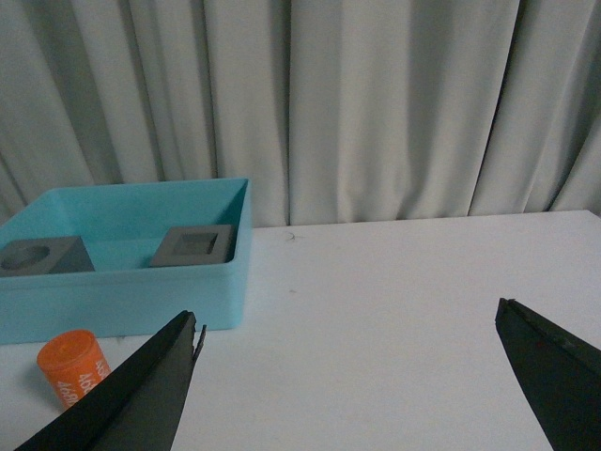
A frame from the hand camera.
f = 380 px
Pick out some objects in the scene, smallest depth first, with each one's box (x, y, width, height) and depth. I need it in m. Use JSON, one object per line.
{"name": "orange pill bottle", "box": [37, 330, 74, 79], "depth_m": 0.316}
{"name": "gray foam block", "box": [0, 236, 94, 41], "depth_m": 0.453}
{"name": "gray foam block", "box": [149, 225, 85, 42], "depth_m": 0.480}

